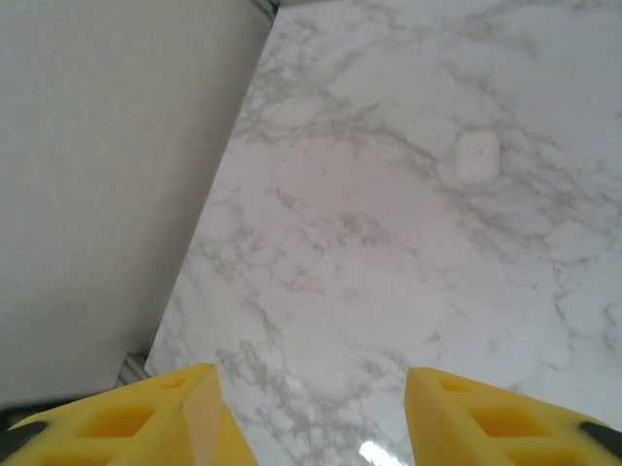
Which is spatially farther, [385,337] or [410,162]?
[410,162]

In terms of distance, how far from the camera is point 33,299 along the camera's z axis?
576 millimetres

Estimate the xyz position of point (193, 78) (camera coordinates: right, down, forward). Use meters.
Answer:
(-0.214, -0.279, 0.680)

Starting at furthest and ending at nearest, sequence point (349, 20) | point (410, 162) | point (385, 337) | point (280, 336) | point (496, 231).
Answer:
point (349, 20)
point (280, 336)
point (410, 162)
point (385, 337)
point (496, 231)

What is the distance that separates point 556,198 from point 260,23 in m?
0.641

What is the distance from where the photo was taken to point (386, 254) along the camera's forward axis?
1.491 feet

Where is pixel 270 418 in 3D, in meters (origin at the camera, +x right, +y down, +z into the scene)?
(-0.055, 0.246, 0.499)

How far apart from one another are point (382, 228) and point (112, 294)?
0.497 meters

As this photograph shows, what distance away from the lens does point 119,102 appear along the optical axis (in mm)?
596

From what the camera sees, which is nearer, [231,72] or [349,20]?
[349,20]

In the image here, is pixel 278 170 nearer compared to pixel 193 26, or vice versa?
pixel 278 170

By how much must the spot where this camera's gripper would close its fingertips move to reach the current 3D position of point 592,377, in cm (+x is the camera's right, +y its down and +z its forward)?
(23.4, 8.6, 22.3)

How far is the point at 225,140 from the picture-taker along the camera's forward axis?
0.763 meters

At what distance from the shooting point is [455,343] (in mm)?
387

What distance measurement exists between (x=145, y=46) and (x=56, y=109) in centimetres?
17.0

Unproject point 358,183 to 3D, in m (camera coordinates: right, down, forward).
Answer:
(0.060, -0.066, 0.502)

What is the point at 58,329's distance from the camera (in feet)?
2.015

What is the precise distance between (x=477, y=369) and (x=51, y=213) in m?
0.607

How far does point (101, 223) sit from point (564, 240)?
64.2 cm

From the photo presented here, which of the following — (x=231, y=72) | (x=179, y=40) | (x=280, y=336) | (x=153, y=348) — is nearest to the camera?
(x=280, y=336)

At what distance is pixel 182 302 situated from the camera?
66.4cm

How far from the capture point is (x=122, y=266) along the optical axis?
2.195 feet

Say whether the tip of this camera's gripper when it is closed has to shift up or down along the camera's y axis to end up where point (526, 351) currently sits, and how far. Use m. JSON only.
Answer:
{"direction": "down", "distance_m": 0.074}

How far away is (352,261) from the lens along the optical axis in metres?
0.481

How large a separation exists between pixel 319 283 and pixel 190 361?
0.907 ft

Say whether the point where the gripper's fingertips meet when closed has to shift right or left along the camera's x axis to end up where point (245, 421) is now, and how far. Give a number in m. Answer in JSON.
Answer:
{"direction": "left", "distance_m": 0.094}

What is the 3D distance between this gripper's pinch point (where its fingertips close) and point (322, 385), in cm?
40.2
